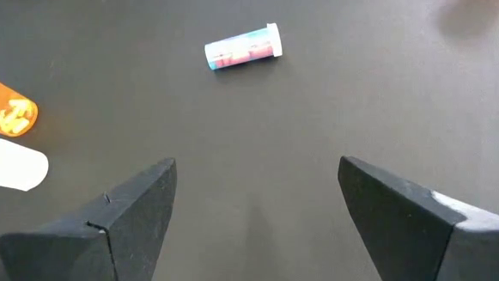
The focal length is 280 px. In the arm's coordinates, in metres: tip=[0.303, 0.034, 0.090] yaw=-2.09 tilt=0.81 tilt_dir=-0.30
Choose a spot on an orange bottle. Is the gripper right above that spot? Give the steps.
Orange bottle: pixel (0, 110)
Going straight down, the gripper lands at: (283, 207)
Error right in the picture ≈ -0.234 m
Error up in the picture ≈ 0.081 m
Picture right, in the arm's axes = (cos(yaw), sin(yaw)) = (cos(-2.09), sin(-2.09)) = (-0.496, -0.868)
Picture up, in the arm's axes = (-sin(yaw), cos(yaw)) = (0.868, -0.496)
Move = error right × picture right + error up × picture up = -0.234 × (-0.496, -0.868) + 0.081 × (0.868, -0.496) = (0.186, 0.163) m
New position = tip + move = (0.303, 0.034) + (0.186, 0.163) = (0.489, 0.197) m
Distance to move = √(0.186² + 0.163²) = 0.247 m
Lined up (within 0.02 m)? 0.247 ≥ 0.02, so no
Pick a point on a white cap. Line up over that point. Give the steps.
White cap: pixel (272, 27)
Going straight down, the gripper lands at: (283, 207)
Error right in the picture ≈ 0.002 m
Error up in the picture ≈ 0.139 m
Picture right, in the arm's axes = (cos(yaw), sin(yaw)) = (cos(-2.09), sin(-2.09)) = (-0.496, -0.868)
Picture up, in the arm's axes = (-sin(yaw), cos(yaw)) = (0.868, -0.496)
Move = error right × picture right + error up × picture up = 0.002 × (-0.496, -0.868) + 0.139 × (0.868, -0.496) = (0.120, -0.071) m
New position = tip + move = (0.303, 0.034) + (0.120, -0.071) = (0.423, -0.037) m
Distance to move = √(0.120² + (-0.071)²) = 0.139 m
Already lined up (within 0.02 m)? 0.139 ≥ 0.02, so no
